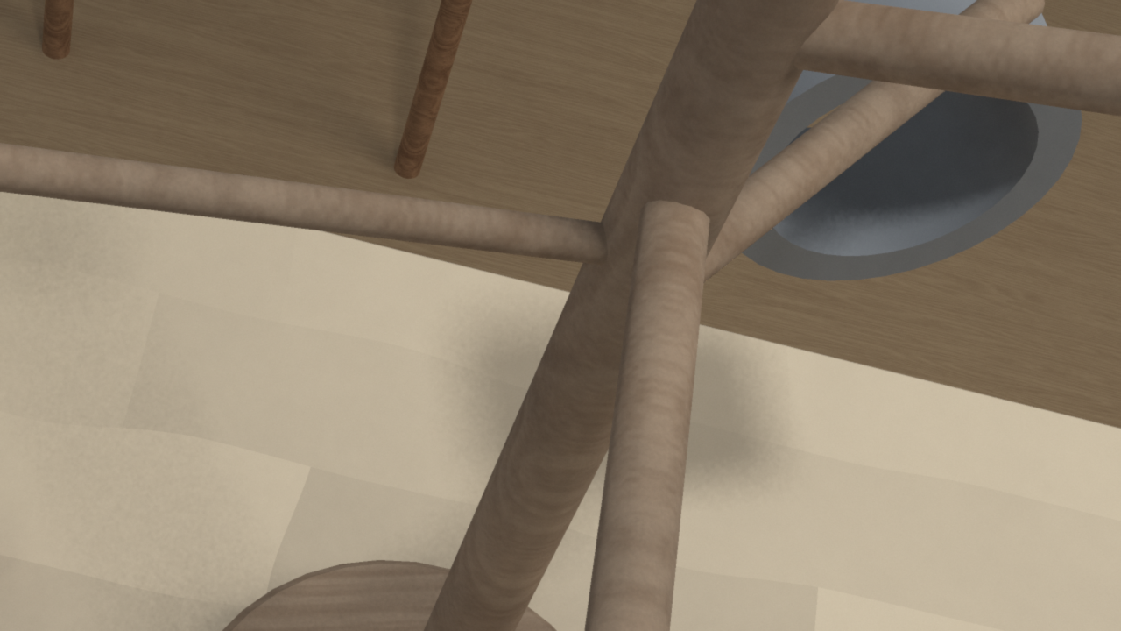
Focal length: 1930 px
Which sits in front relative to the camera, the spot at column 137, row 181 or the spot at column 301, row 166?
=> the spot at column 137, row 181
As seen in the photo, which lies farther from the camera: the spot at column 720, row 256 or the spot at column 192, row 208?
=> the spot at column 720, row 256
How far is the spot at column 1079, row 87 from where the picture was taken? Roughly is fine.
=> roughly 12 inches
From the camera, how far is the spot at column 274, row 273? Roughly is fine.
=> roughly 28 inches
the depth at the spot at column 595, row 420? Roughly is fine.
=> roughly 17 inches
